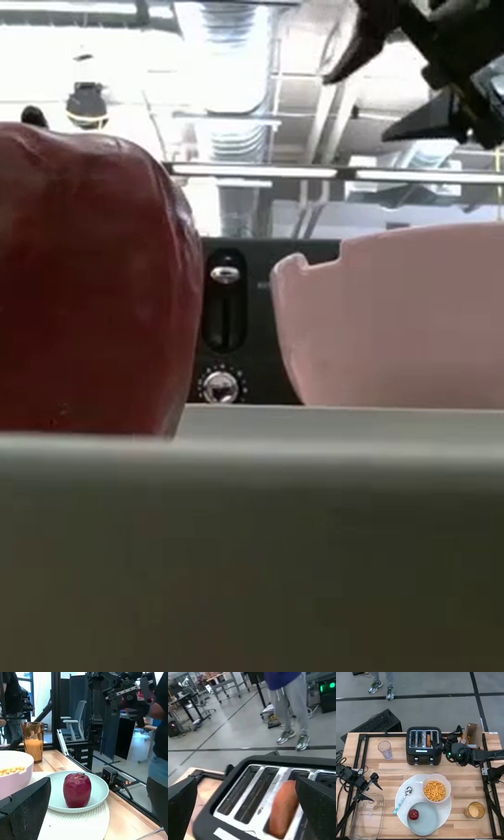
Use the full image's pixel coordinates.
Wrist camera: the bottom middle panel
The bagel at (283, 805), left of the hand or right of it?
Right.
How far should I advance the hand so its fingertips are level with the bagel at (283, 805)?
8.9 cm.
